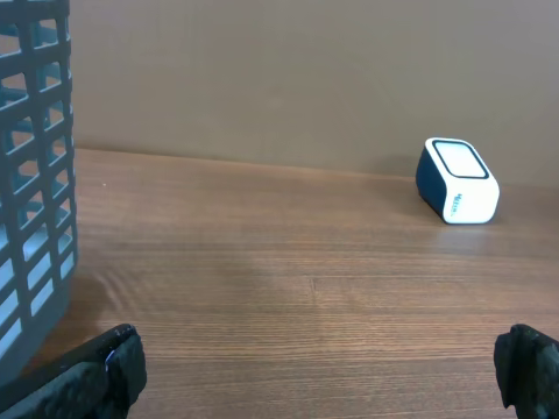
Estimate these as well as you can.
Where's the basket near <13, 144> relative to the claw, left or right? left
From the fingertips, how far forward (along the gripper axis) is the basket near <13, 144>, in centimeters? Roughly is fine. 12
